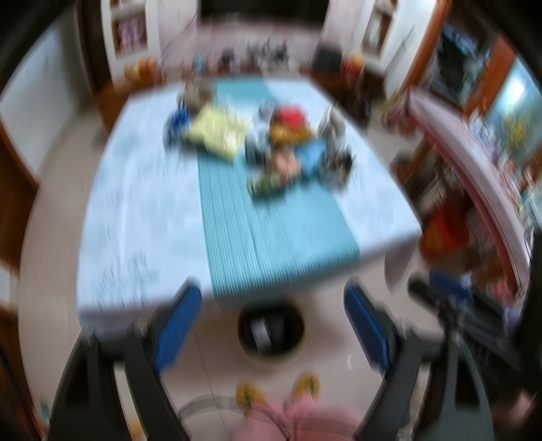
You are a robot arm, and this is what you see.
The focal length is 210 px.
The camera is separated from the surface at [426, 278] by 101 centimetres.
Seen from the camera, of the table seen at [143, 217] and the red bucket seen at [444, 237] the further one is the red bucket.
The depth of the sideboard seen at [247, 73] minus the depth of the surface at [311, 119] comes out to 80 centimetres.
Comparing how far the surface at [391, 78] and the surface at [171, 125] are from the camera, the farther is the surface at [391, 78].
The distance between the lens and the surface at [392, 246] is 34 centimetres.
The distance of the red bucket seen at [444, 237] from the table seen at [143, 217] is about 138 centimetres.
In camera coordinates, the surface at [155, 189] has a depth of 32 centimetres.
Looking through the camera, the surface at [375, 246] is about 32 centimetres away.
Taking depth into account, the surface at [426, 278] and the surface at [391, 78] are 202 centimetres apart.
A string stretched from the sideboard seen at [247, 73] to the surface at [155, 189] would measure 148 centimetres.
